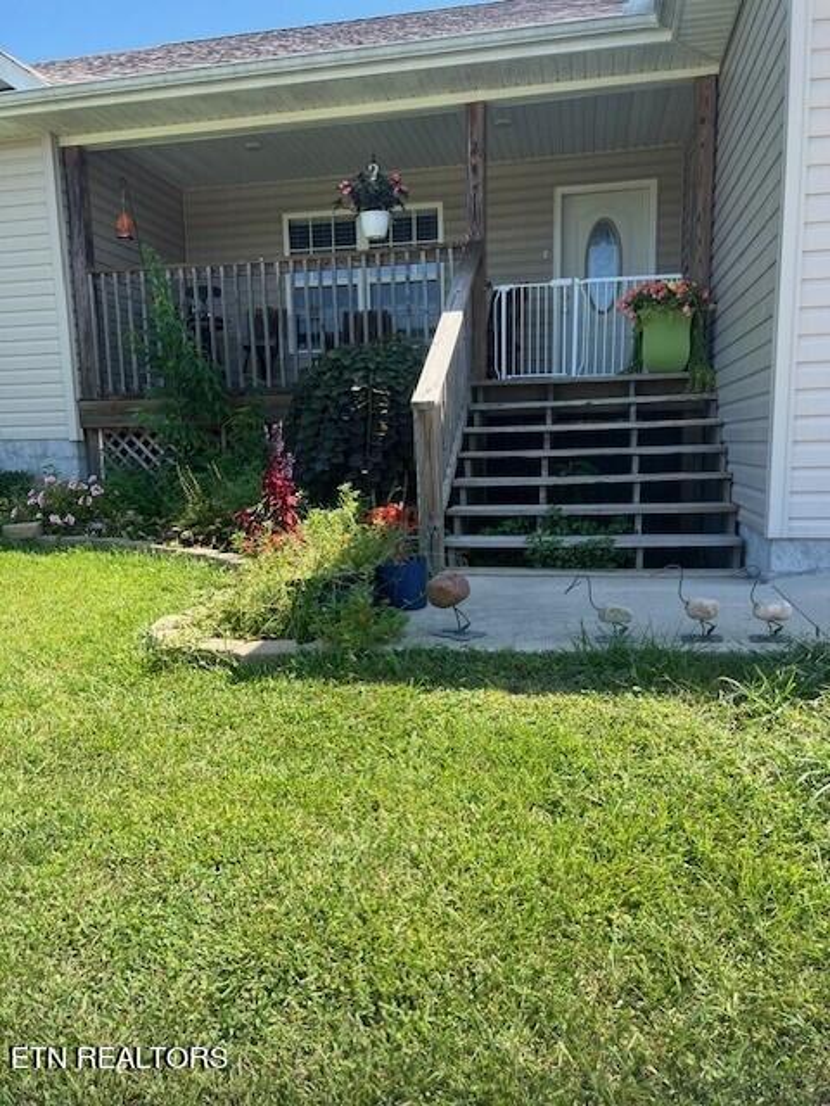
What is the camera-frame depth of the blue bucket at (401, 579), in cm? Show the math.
Opposite edges: (411, 554), (411, 611)
Physical size parallel to the image plane ≈ 28.4 cm
Apparent size = 611 − 554 = 57 px
Focal length ≈ 820 px
Depth = focal length × physical size / apparent size = 820 × 28.4 / 57 = 408.6 cm
